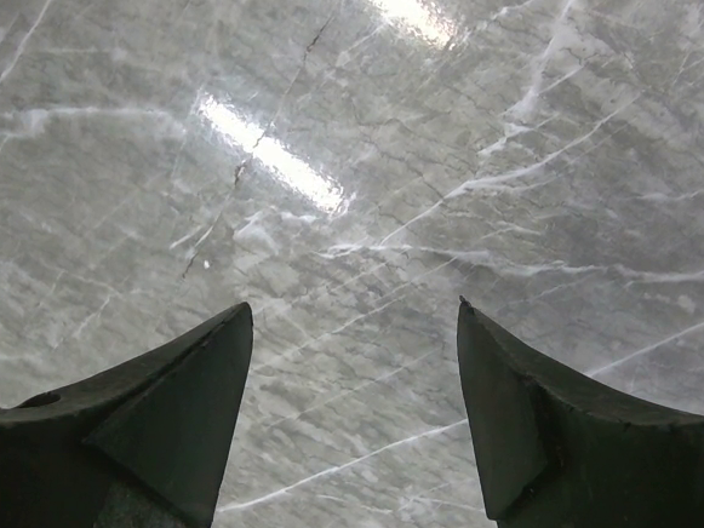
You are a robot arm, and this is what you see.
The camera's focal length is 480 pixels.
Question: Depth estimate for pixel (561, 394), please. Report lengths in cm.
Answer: It's roughly 8 cm from the lens.

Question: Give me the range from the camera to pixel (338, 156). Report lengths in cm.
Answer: Roughly 22 cm.

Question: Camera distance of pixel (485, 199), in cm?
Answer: Roughly 21 cm.

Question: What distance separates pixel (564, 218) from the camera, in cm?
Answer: Estimated at 20 cm.

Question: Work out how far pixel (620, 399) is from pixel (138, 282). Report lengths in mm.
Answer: That's roughly 261 mm.

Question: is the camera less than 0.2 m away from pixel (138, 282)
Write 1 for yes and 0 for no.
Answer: 0

